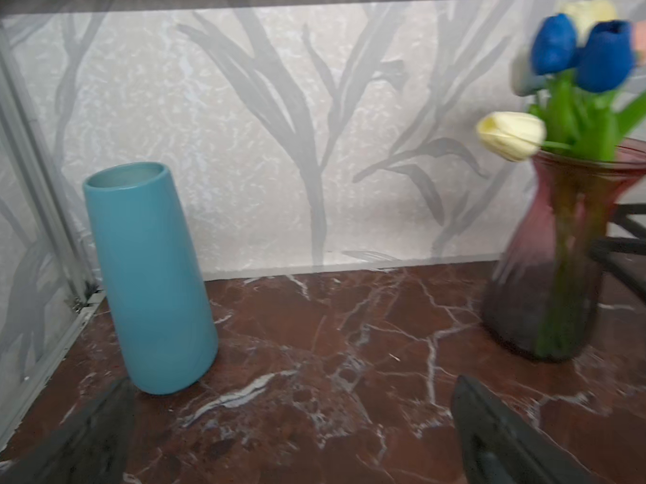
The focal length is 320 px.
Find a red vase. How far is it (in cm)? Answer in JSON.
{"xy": [546, 279], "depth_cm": 32.7}
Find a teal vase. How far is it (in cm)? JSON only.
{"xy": [146, 253], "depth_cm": 27.8}
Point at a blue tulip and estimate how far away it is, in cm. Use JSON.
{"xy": [606, 61], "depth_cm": 22.9}
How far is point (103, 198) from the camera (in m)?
0.26
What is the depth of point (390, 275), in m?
0.49
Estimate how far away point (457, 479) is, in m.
0.26
